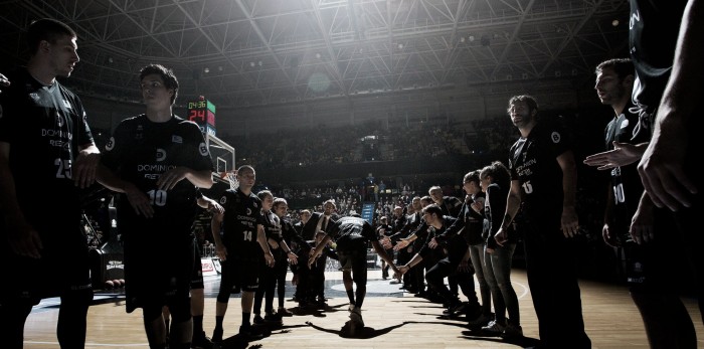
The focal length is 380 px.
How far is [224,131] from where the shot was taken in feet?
107

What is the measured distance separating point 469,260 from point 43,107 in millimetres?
5728

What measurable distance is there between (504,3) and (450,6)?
266 cm

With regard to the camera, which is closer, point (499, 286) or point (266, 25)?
point (499, 286)

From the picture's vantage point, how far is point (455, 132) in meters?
28.4

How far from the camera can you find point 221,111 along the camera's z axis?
3266 cm

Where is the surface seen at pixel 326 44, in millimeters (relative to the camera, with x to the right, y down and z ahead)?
(-1464, -7407, 21750)

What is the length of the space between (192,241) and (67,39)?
1544 millimetres

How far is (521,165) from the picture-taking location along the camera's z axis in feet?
11.9

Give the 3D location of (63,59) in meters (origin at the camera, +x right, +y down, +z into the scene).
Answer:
(-1.84, -0.73, 2.43)

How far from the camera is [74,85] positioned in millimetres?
26266

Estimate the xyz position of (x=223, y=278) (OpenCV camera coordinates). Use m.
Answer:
(-1.61, 1.30, 4.77)

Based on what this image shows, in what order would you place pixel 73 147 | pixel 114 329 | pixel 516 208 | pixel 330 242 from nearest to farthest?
pixel 73 147 → pixel 516 208 → pixel 114 329 → pixel 330 242

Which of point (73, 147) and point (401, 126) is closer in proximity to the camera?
point (73, 147)

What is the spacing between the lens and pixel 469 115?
29.7 meters

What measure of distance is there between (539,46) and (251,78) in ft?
65.2

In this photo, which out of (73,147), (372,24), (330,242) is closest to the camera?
(73,147)

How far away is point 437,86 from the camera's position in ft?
94.2

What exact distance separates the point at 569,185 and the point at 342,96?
28.0 metres

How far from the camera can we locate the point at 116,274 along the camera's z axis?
9.81 meters

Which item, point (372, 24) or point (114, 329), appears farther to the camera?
point (372, 24)

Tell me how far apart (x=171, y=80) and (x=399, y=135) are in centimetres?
2646

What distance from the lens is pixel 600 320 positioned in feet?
17.9
